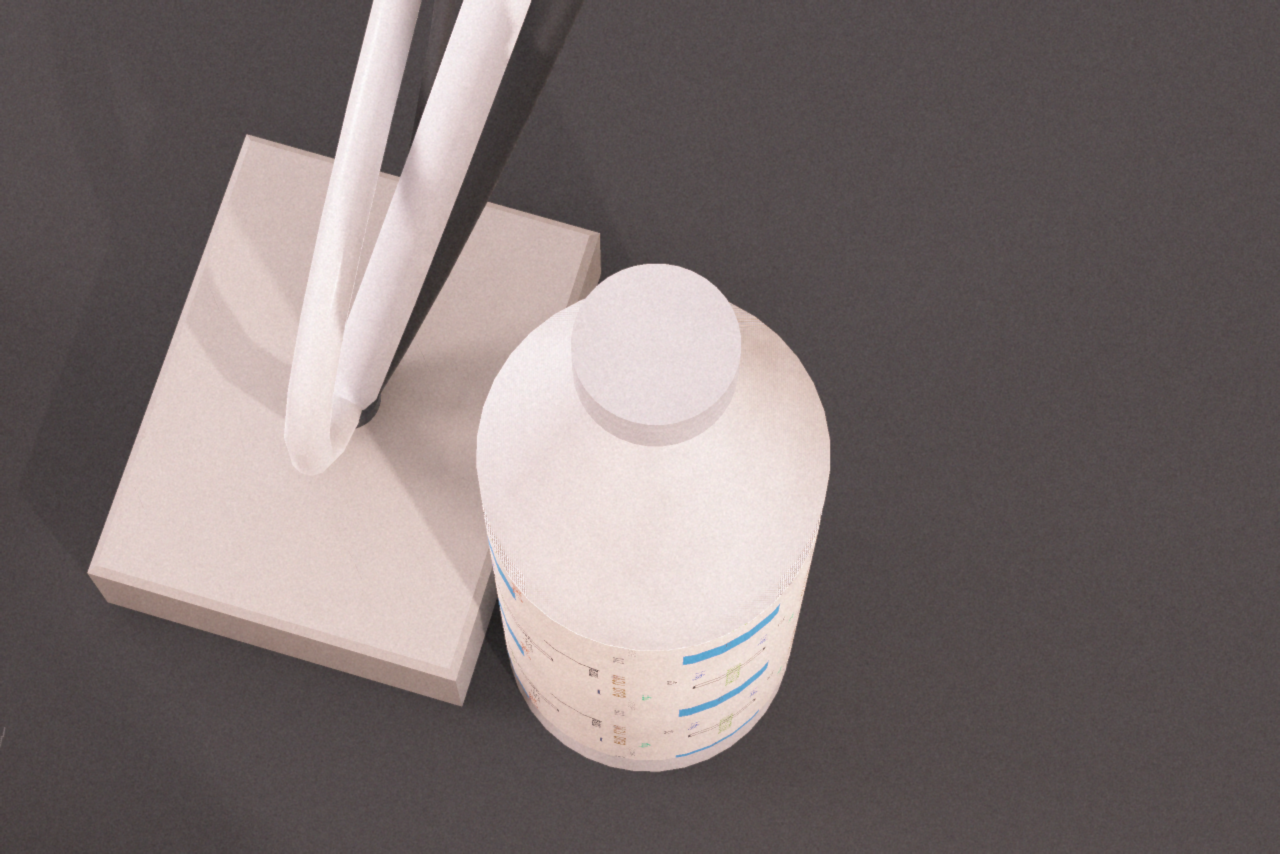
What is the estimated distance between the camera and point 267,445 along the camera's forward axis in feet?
2.35

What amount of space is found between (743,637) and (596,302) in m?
0.11

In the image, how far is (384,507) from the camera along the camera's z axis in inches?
28.00

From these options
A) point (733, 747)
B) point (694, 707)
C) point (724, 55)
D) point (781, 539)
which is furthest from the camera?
point (724, 55)

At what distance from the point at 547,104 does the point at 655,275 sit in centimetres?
25.6

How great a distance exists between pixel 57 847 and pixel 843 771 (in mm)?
191

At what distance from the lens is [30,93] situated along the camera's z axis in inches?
30.63

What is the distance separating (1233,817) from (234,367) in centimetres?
26.5

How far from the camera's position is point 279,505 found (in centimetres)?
71.1

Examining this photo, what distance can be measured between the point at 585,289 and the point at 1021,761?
0.516 feet

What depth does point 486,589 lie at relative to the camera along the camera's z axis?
2.330 feet

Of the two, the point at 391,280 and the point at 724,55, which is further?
the point at 724,55

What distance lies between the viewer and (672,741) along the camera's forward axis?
69.2 cm

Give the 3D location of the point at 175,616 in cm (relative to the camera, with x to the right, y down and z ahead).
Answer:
(-11.3, 4.6, 72.7)

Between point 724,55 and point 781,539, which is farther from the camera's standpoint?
point 724,55

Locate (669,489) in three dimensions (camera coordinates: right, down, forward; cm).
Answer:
(0.5, 1.2, 55.1)

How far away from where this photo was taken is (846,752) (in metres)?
0.73

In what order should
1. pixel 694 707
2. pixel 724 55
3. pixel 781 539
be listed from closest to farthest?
pixel 781 539
pixel 694 707
pixel 724 55

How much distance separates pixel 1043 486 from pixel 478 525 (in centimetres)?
14.5

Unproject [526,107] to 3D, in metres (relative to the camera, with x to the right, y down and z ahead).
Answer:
(-0.025, -0.071, 0.665)

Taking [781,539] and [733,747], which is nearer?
[781,539]

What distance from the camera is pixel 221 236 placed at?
0.73 m

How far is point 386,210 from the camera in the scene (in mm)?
733
